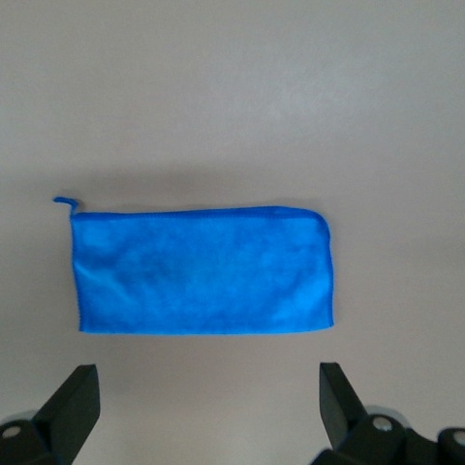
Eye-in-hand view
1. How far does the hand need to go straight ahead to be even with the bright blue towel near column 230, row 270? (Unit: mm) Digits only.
266
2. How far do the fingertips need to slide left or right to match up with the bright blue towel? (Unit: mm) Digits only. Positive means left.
-9
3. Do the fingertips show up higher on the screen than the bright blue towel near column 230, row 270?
no
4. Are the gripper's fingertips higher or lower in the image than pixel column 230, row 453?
higher
